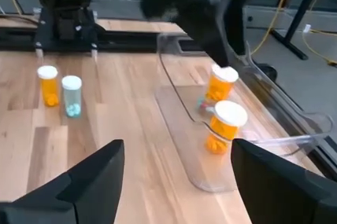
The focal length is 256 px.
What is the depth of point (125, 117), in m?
0.406
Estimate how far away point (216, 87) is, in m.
0.431
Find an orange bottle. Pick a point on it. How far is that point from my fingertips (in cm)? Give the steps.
Where the fingertips would meet: at (182, 148), depth ≈ 10.9 cm
Orange bottle: at (50, 86), depth ≈ 37.6 cm
Ahead = object depth - fingertip depth = 37.6 - 10.9 = 26.7 cm
Right of the fingertips ≈ -17.0 cm
Down from the fingertips ≈ -4.7 cm
Total distance = √(ahead² + right² + down²) = √(26.7² + (-17.0)² + (-4.7)²) = 32.0 cm
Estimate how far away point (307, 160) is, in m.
0.396
